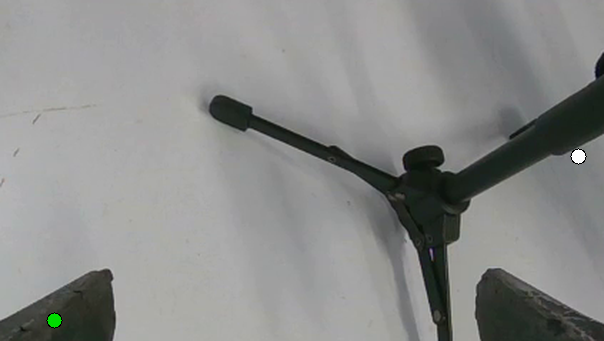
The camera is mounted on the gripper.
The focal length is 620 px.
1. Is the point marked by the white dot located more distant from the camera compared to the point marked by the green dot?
Yes
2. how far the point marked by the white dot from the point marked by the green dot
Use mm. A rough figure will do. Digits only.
386
